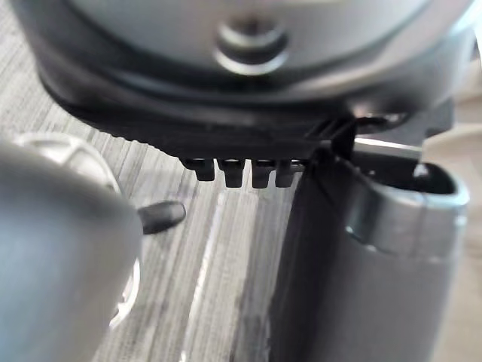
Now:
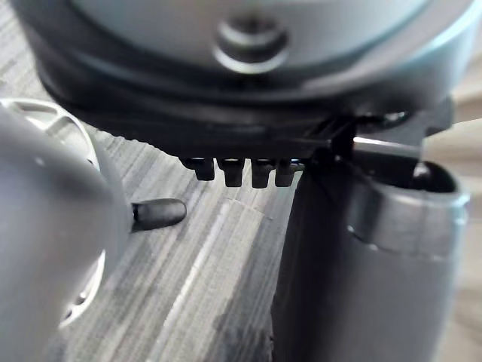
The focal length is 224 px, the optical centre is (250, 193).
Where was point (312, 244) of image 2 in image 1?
on the gripper
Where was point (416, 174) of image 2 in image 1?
on the gripper
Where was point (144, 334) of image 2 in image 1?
[172, 330]
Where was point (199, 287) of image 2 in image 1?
[214, 276]
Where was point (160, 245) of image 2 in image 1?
[167, 245]
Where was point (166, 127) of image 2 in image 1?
on the gripper
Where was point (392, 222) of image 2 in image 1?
moved
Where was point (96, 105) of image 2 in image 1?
on the gripper
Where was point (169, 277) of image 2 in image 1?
[184, 273]
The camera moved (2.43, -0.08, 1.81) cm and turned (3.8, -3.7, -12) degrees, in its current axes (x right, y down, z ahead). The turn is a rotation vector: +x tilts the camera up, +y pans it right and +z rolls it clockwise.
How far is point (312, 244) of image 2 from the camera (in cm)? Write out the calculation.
In image 1: it moves with the camera, so can't triangulate
Estimated depth ≈ 6.5 cm
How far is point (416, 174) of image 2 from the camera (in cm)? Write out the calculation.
In image 1: it moves with the camera, so can't triangulate
Estimated depth ≈ 5.7 cm
